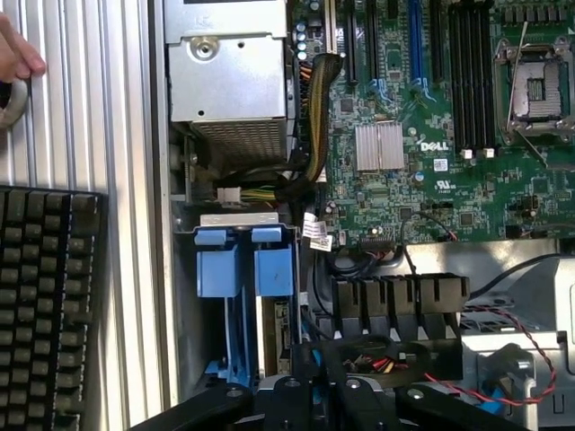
> Camera-to-black keyboard at pixel [46, 305] range? Tell me briefly.
That's 0.317 metres.
> How far does the camera sit from the disk at pixel [278, 334]? Tell me briefly.
Somewhere near 0.204 metres.
> How far apart are the disk at pixel [278, 334] and the black keyboard at pixel [46, 305] in real space, point to point? Tell me briefly.
roughly 0.242 metres
